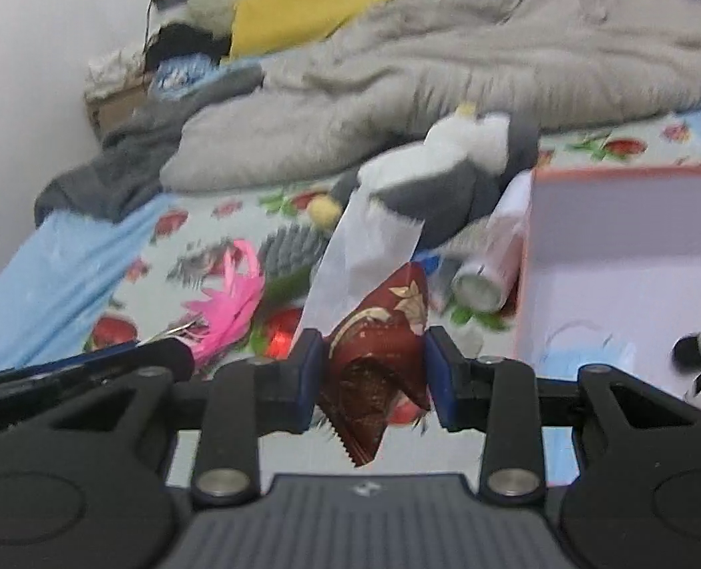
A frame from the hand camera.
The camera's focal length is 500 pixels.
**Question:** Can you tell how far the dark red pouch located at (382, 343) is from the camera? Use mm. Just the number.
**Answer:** 128

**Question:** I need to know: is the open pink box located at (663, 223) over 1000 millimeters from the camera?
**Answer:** Nope

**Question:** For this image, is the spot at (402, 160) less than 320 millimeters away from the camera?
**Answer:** Nope

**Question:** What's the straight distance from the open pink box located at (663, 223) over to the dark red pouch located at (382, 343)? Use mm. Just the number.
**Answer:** 465

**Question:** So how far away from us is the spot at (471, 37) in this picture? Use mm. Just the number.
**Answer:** 903

